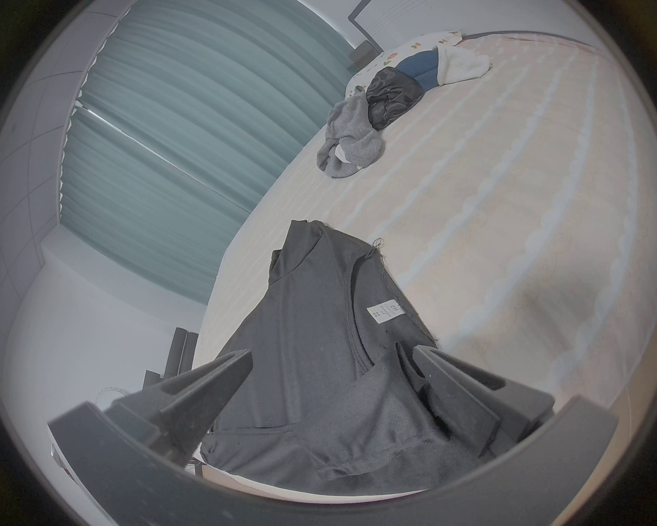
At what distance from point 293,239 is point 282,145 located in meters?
1.389

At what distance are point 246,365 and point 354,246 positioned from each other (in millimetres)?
190

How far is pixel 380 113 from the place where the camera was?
13.72 inches

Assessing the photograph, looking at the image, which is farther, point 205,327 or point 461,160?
point 205,327

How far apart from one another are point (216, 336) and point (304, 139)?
1562 millimetres

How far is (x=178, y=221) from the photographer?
150.9 cm

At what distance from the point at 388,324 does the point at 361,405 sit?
77mm

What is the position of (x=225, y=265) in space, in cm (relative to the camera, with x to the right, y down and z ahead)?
(-72.5, 2.0, 114.1)

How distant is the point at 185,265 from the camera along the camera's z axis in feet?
6.063

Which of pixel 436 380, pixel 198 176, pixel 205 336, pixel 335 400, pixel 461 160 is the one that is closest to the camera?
pixel 436 380

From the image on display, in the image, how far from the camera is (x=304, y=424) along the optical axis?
0.502 ft

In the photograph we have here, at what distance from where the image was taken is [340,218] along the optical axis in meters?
0.313

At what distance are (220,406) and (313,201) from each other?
1.451ft

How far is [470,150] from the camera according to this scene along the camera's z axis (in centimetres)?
17.0

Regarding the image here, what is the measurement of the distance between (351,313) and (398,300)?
0.055 meters

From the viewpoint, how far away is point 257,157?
1.347m

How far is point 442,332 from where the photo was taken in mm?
128

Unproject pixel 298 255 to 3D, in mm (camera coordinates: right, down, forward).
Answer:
(-57, -14, 342)

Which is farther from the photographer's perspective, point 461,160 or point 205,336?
point 205,336

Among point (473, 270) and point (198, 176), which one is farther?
point (198, 176)

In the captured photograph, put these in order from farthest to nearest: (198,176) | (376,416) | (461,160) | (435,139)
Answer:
(198,176), (435,139), (461,160), (376,416)

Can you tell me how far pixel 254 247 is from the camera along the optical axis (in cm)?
70.2

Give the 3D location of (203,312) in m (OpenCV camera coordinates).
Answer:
(-1.839, 0.727, 2.224)
